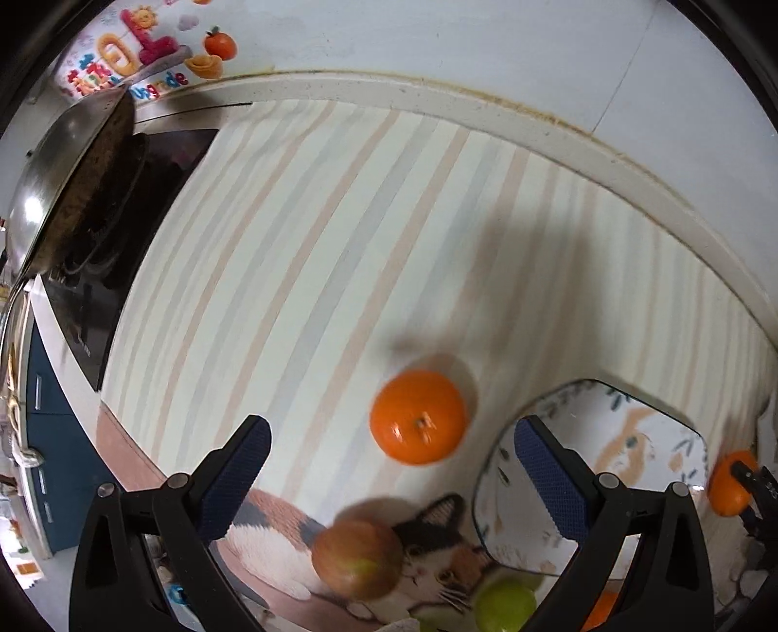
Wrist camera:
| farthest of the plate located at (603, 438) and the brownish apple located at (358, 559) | plate |
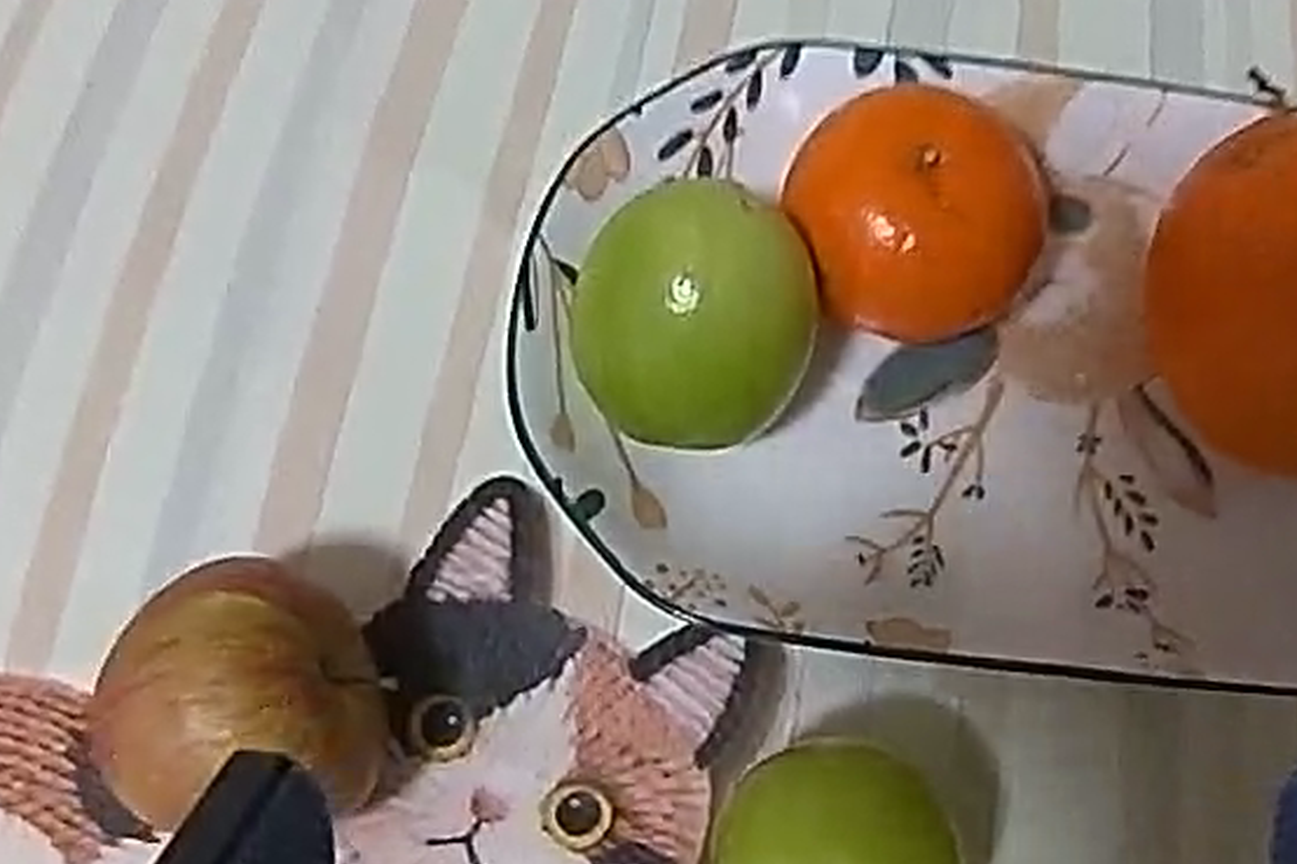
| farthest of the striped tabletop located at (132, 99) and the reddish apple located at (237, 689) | striped tabletop |
